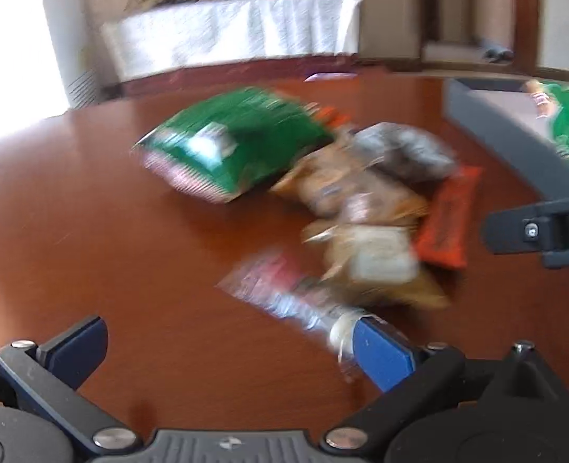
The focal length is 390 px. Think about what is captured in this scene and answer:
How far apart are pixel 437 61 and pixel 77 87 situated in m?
2.341

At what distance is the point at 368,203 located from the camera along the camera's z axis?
8.55 inches

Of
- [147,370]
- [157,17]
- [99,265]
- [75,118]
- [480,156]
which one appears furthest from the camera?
[157,17]

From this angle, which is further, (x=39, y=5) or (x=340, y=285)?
(x=39, y=5)

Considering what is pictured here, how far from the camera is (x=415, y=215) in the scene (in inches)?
8.92

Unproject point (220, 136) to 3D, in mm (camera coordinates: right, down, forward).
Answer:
(-39, -60, 240)

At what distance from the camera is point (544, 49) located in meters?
2.215

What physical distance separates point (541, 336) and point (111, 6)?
252.1 cm

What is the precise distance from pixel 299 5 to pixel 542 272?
1.811 m

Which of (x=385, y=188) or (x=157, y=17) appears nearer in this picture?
(x=385, y=188)

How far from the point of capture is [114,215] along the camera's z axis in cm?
26.9

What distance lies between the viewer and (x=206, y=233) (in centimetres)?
24.5

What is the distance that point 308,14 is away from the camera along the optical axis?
1675mm

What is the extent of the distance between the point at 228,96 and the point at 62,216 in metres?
0.162

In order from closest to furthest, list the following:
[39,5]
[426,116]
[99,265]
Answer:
1. [99,265]
2. [426,116]
3. [39,5]

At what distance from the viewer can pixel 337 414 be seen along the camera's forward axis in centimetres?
14.4

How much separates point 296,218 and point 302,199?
0.047ft

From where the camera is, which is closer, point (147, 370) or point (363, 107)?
point (147, 370)

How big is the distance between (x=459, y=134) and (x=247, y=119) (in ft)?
0.690

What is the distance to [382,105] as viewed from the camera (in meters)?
0.417

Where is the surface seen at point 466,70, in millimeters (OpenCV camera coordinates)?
(1282, -1081, 2348)

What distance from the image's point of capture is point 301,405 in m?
0.148

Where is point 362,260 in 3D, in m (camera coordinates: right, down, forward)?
(0.035, 0.013, 0.173)
